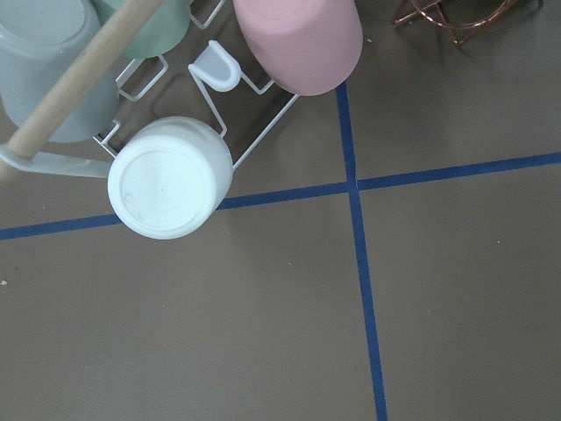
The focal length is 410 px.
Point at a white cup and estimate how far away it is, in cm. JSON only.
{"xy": [170, 175], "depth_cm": 21.7}
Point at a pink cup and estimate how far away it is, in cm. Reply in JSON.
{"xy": [304, 41], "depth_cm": 22.4}
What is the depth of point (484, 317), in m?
0.378
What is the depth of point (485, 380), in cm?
38.2
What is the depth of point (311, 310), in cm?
38.2
